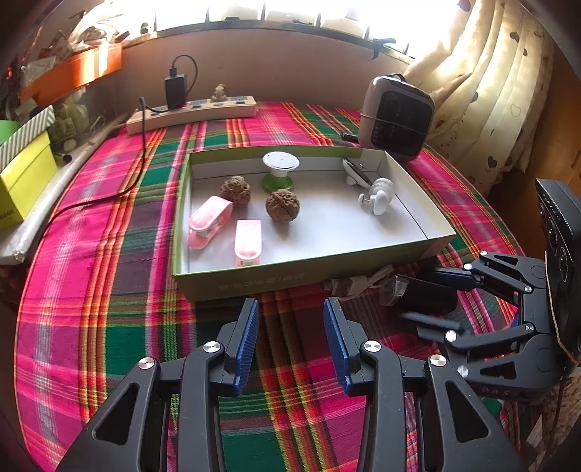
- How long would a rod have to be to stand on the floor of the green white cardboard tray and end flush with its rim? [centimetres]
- roughly 3.6 cm
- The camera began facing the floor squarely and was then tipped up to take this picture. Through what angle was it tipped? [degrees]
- roughly 42°
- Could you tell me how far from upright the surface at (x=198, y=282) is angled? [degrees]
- roughly 1°
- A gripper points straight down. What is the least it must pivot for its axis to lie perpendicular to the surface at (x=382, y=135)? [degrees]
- roughly 85°
